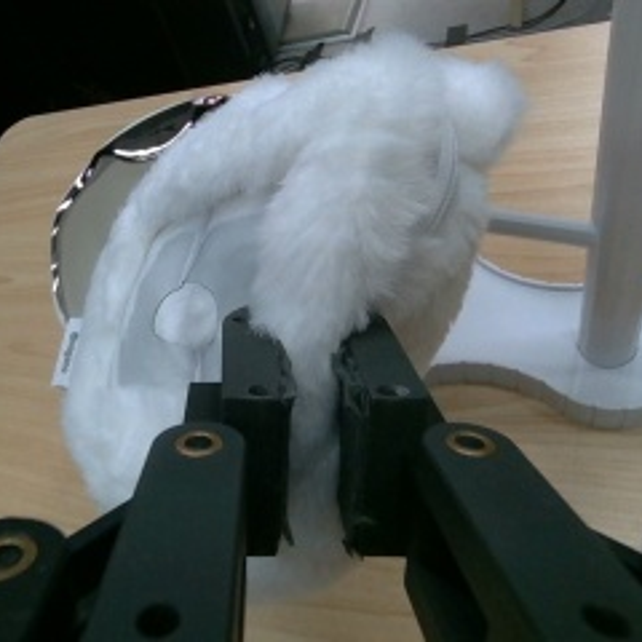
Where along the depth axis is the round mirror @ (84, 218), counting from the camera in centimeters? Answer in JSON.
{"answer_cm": 25}
